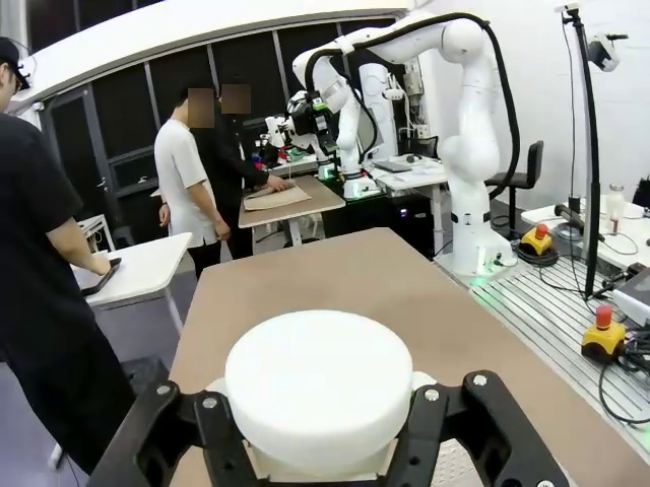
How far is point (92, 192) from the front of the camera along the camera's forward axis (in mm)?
4460

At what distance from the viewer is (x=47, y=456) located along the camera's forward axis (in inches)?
53.02

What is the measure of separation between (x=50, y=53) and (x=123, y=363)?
15.044 feet

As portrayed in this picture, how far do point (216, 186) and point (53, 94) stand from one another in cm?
383.2

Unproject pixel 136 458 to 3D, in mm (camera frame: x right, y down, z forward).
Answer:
(-48, 54, 75)

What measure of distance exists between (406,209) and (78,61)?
4460mm

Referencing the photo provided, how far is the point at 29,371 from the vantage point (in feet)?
2.21

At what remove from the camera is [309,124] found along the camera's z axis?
2.713 ft

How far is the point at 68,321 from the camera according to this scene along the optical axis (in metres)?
0.77

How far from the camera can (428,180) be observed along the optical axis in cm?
208.5

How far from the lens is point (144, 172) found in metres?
4.70

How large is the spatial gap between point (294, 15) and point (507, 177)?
4.44 m

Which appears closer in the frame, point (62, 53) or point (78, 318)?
point (78, 318)

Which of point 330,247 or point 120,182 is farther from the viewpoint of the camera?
point 120,182

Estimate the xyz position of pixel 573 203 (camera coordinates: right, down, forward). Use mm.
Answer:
(934, -174, 1141)

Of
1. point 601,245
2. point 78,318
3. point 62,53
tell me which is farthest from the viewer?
point 62,53

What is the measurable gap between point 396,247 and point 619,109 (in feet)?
7.88

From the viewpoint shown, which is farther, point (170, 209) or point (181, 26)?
point (181, 26)

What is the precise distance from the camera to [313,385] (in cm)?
9.1

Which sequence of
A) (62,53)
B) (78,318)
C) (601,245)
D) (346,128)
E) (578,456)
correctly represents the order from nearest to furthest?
(578,456) → (78,318) → (601,245) → (346,128) → (62,53)

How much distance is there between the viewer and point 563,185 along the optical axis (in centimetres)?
274.6

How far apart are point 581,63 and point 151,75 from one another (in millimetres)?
5055

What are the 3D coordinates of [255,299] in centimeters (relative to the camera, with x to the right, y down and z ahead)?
(-15.8, 11.6, 84.1)
